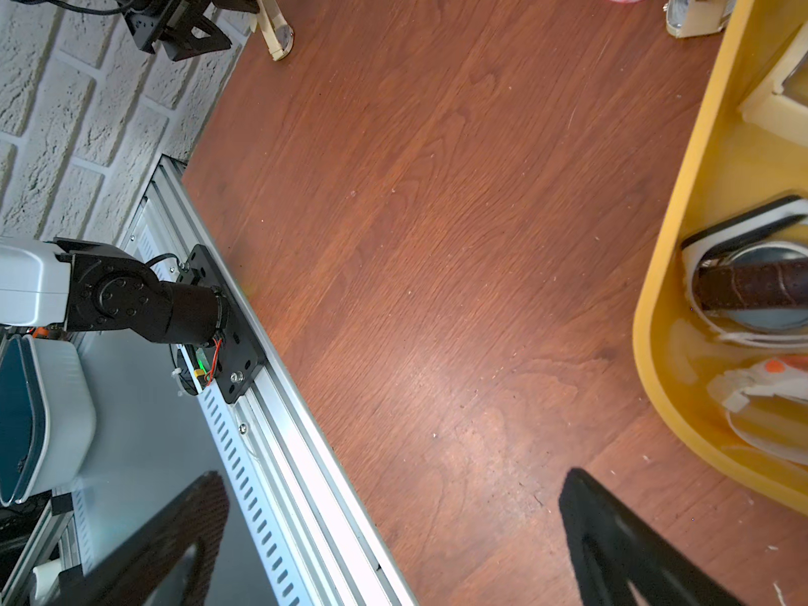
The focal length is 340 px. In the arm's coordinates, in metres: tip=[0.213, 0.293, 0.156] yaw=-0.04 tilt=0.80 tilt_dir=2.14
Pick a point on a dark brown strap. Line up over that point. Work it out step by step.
Dark brown strap: pixel (792, 283)
Spot straight below the gripper: (516, 417)
Offset right in the picture ≈ 0.112 m
Offset up in the picture ≈ 0.061 m
Picture right, in the arm's axes = (cos(yaw), sin(yaw)) = (cos(-0.04), sin(-0.04)) = (0.999, -0.040)
Picture up, in the arm's axes = (-sin(yaw), cos(yaw)) = (0.040, 0.999)
Move = offset right · picture right + offset up · picture up = 0.112 · (0.999, -0.040) + 0.061 · (0.040, 0.999) = (0.114, 0.056) m
Target = tip + move = (0.213, 0.293) + (0.114, 0.056) = (0.327, 0.349) m
Distance to move = √(0.114² + 0.056²) = 0.127 m
Already lined up (within 0.02 m)? 0.127 ≥ 0.02, so no
